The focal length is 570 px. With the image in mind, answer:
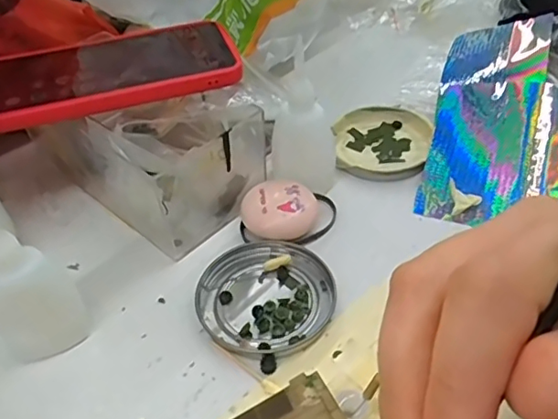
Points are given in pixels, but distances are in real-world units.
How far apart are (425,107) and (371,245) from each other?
0.501ft

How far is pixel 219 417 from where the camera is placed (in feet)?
0.927

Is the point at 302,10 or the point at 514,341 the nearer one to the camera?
the point at 514,341

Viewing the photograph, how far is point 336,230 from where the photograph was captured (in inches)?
14.49

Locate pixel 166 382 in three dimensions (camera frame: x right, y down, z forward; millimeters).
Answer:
(-60, 92, 299)

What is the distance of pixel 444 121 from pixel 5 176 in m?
0.325

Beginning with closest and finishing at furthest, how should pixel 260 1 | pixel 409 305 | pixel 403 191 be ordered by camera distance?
pixel 409 305
pixel 403 191
pixel 260 1

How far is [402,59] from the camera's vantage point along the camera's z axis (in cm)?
54.5

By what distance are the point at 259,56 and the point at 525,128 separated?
21.0cm

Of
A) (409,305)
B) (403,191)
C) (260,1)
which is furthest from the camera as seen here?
(260,1)

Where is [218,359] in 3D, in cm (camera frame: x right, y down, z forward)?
(-3.3, 8.1, 30.7)

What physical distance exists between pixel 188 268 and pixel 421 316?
23.7cm

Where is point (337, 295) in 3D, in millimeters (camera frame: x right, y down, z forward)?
(34, 50, 330)

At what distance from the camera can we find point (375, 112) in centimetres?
45.4

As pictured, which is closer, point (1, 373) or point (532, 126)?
point (1, 373)

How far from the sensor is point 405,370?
0.133 metres

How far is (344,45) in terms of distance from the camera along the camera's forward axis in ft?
1.861

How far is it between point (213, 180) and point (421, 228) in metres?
0.139

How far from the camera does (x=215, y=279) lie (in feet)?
1.134

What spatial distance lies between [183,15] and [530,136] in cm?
27.3

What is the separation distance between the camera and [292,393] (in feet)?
0.636

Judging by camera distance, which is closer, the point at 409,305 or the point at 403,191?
the point at 409,305

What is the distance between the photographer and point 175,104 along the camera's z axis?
0.380 meters
